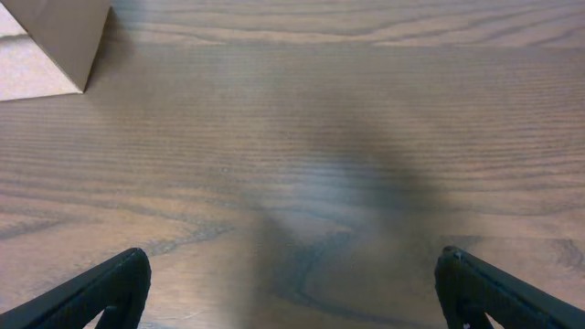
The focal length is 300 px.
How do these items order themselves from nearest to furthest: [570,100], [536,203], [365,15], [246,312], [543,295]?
[543,295] < [246,312] < [536,203] < [570,100] < [365,15]

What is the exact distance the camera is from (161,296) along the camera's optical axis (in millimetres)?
173

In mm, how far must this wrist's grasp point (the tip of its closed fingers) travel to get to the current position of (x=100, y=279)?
52

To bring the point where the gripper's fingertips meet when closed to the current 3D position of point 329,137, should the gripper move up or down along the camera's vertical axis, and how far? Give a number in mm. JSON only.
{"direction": "up", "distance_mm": 54}

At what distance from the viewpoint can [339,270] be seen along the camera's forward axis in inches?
7.03

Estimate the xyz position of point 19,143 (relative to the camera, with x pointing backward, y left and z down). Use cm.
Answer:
(-23.0, 21.2, -1.6)

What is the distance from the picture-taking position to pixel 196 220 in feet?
0.64

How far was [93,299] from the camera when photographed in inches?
2.76

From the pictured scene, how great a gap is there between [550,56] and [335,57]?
19.4 centimetres

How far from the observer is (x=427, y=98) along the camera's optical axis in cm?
24.4

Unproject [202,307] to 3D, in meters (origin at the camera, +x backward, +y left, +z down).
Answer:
(-0.170, 0.050, 0.083)

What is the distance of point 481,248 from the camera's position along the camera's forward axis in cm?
18.3

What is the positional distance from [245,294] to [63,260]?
11.8 cm

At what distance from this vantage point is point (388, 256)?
0.596ft

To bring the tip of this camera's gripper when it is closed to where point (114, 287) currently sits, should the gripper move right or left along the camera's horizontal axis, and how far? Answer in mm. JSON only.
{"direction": "left", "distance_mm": 46}

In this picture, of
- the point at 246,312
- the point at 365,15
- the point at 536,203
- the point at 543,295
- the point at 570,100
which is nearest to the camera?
the point at 543,295

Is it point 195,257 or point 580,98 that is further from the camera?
point 580,98

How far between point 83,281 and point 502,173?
0.800ft

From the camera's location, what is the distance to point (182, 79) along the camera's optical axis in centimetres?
26.0

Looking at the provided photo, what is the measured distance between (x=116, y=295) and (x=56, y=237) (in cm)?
15.6

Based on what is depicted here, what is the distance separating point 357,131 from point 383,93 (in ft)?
0.15

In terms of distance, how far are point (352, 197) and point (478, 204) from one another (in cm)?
8.4

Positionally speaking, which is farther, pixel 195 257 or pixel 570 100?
pixel 570 100

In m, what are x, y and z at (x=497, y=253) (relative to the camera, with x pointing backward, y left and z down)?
(-0.181, -0.128, 0.056)

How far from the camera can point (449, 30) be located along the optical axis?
0.29 meters

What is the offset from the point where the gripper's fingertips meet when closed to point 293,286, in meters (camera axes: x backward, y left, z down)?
(-0.080, -0.003, 0.038)
